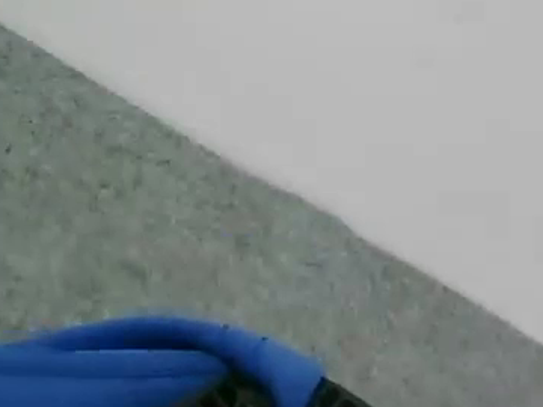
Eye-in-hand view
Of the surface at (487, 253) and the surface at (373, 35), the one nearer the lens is the surface at (373, 35).
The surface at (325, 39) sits 32.7 centimeters from the camera.
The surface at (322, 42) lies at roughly 32.8 centimeters from the camera.
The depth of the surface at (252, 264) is 30.9 centimeters.
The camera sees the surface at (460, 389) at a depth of 32.3 centimeters.
